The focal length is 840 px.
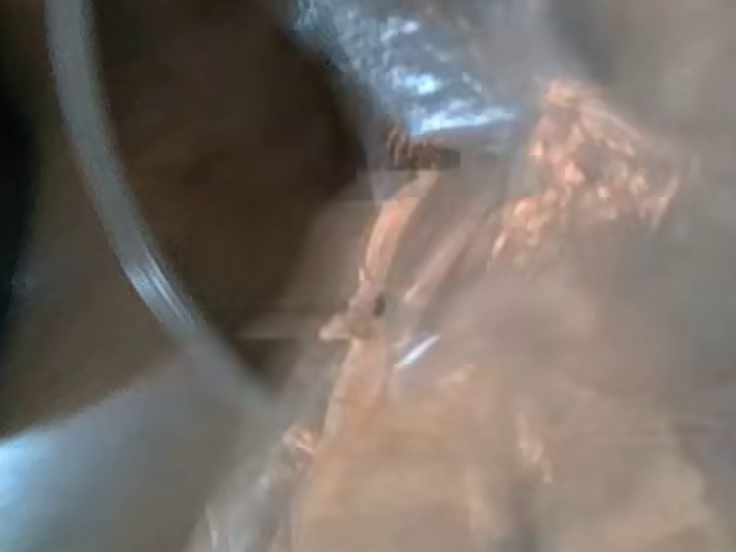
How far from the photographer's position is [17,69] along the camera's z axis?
53.1 centimetres

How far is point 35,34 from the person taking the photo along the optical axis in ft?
1.73

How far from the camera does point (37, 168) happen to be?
0.56 meters

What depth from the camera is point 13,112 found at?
1.637ft
